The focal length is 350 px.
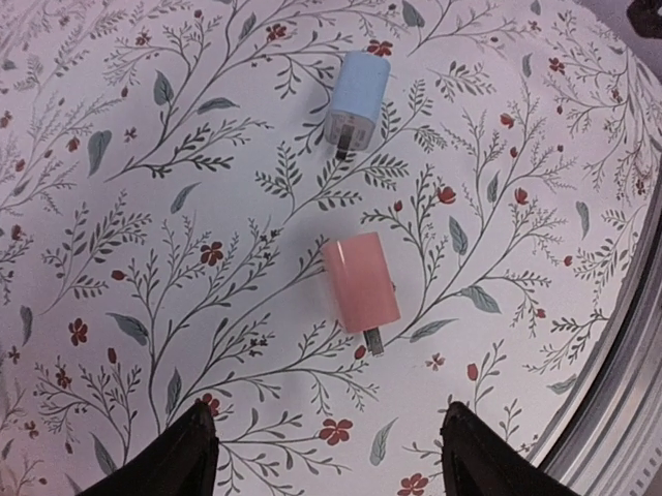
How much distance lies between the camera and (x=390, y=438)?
0.180 m

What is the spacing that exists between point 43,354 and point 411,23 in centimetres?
35.6

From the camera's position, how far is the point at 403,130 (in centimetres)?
21.3

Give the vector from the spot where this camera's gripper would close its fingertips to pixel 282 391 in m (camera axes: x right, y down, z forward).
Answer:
(-0.025, 0.029, 0.090)

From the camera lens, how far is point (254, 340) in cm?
18.6

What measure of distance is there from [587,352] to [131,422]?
0.998ft

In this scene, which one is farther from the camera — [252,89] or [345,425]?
[252,89]

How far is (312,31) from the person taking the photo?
0.223 meters

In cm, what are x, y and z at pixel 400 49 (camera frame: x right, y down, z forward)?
(5.2, -13.9, 22.5)

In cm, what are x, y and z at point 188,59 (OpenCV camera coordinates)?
(-9.9, -13.0, 21.4)

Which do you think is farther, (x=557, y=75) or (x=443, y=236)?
(x=557, y=75)

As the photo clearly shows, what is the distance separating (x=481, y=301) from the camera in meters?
0.197

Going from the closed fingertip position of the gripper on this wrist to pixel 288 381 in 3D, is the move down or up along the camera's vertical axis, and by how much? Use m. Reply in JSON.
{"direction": "down", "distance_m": 0.024}

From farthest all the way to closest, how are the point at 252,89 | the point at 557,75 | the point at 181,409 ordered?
1. the point at 557,75
2. the point at 252,89
3. the point at 181,409

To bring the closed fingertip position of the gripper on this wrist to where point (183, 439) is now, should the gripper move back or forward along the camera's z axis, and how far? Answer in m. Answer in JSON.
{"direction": "back", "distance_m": 0.022}

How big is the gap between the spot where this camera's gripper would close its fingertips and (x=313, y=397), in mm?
96

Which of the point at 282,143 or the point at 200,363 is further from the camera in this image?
the point at 282,143

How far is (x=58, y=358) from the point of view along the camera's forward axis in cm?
17.5

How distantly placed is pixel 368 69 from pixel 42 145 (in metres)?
0.238

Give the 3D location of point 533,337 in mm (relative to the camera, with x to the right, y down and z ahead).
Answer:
(131, 61, 195)

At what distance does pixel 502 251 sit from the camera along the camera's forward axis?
203 mm

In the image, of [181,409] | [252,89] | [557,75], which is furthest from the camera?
[557,75]

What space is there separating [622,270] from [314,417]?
0.248 metres

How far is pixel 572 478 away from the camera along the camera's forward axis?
17.7 cm

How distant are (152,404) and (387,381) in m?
0.138

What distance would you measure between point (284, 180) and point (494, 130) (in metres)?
0.147

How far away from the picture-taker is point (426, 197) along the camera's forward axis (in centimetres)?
20.6
